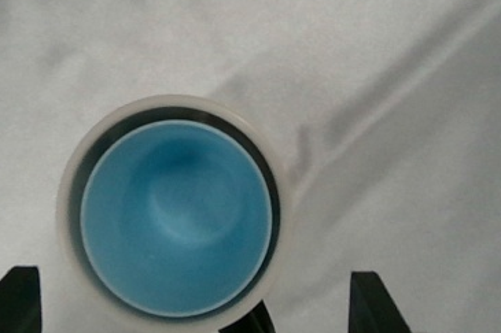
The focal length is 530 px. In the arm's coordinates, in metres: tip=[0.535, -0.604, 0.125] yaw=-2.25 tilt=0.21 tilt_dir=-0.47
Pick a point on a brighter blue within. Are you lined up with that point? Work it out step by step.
Brighter blue within: at (177, 215)
Where the gripper would land: (213, 256)
Error right in the picture: about -0.018 m
Error up in the picture: about 0.016 m
Picture right, in the arm's axes = (cos(yaw), sin(yaw)) = (cos(-2.25), sin(-2.25)) = (-0.628, -0.778)
Picture up, in the arm's axes = (-sin(yaw), cos(yaw)) = (0.778, -0.628)
Move = error right * picture right + error up * picture up = -0.018 * (-0.628, -0.778) + 0.016 * (0.778, -0.628) = (0.024, 0.004) m
Target = tip + move = (0.535, -0.604) + (0.024, 0.004) = (0.559, -0.600) m
Distance to move = sqrt(0.024^2 + 0.004^2) = 0.024 m
Lined up (within 0.02 m)? 0.024 >= 0.02, so no
